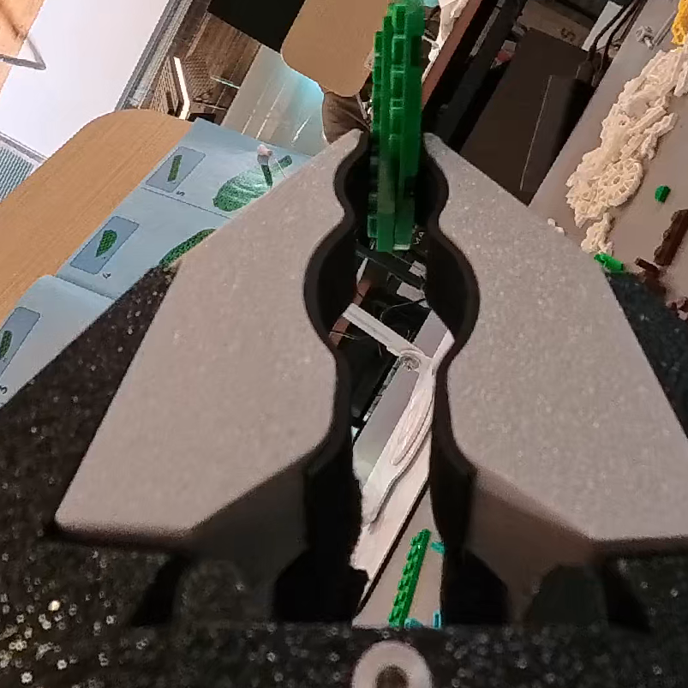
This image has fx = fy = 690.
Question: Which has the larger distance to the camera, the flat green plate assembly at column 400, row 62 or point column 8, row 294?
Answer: Point column 8, row 294

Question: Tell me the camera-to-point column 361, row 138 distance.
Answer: 11.9 centimetres

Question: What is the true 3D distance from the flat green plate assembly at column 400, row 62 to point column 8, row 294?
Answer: 46.5 centimetres

